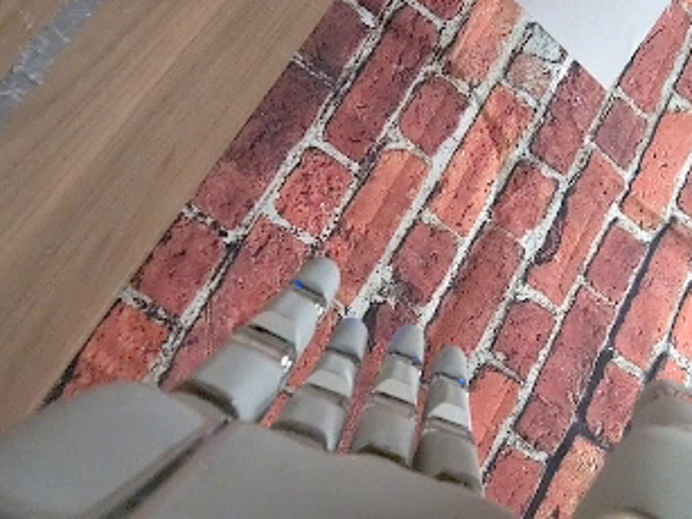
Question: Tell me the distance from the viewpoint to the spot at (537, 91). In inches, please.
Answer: It's about 24.0 in away.

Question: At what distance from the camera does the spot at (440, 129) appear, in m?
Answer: The camera is 0.595 m from the spot at (440, 129).

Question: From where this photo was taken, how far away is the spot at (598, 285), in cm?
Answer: I'd estimate 56.7 cm.

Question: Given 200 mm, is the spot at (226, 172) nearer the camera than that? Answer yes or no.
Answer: no

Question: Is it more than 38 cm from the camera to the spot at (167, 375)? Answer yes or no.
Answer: yes

